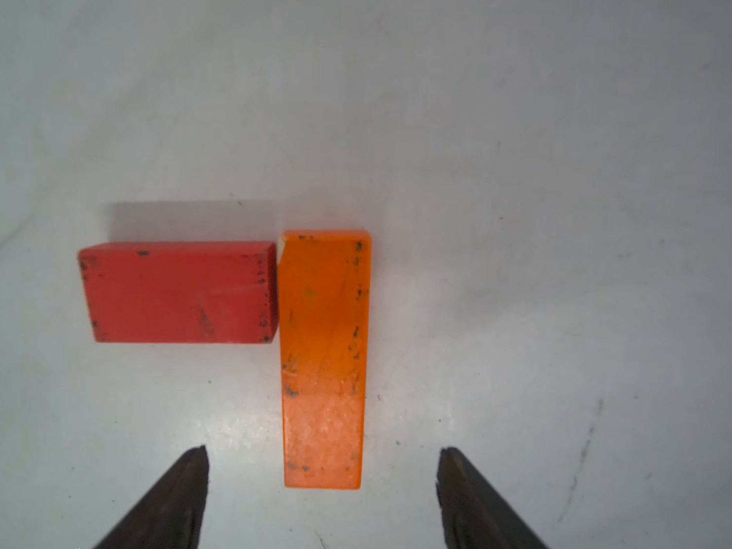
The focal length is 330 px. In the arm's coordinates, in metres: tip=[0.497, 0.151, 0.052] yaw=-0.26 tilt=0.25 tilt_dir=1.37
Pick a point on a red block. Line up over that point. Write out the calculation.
Red block: pixel (177, 292)
Spot straight below the gripper: (326, 429)
Gap right in the picture ≈ -0.047 m
Gap up in the picture ≈ 0.043 m
Picture right, in the arm's axes = (cos(yaw), sin(yaw)) = (cos(-0.26), sin(-0.26)) = (0.966, -0.257)
Picture up, in the arm's axes = (-sin(yaw), cos(yaw)) = (0.257, 0.966)
Move = gap right × picture right + gap up × picture up = -0.047 × (0.966, -0.257) + 0.043 × (0.257, 0.966) = (-0.034, 0.054) m
Target = tip + move = (0.497, 0.151) + (-0.034, 0.054) = (0.463, 0.205) m
Distance to move = √((-0.034)² + 0.054²) = 0.064 m
Lined up before moving (within 0.02 m)? 0.064 ≥ 0.02, so no
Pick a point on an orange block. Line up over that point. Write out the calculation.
Orange block: pixel (323, 360)
Spot straight below the gripper: (326, 429)
Gap right in the picture ≈ -0.001 m
Gap up in the picture ≈ 0.024 m
Picture right, in the arm's axes = (cos(yaw), sin(yaw)) = (cos(-0.26), sin(-0.26)) = (0.966, -0.257)
Picture up, in the arm's axes = (-sin(yaw), cos(yaw)) = (0.257, 0.966)
Move = gap right × picture right + gap up × picture up = -0.001 × (0.966, -0.257) + 0.024 × (0.257, 0.966) = (0.005, 0.023) m
Target = tip + move = (0.497, 0.151) + (0.005, 0.023) = (0.502, 0.174) m
Distance to move = √(0.005² + 0.023²) = 0.024 m
Lined up before moving (within 0.02 m)? 0.024 ≥ 0.02, so no
